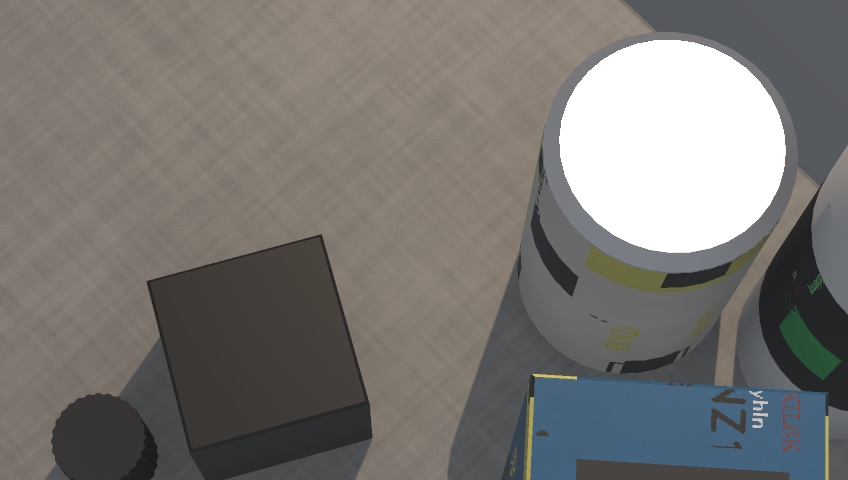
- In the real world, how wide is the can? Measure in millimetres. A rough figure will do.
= 66
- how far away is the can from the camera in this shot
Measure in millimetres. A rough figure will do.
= 480
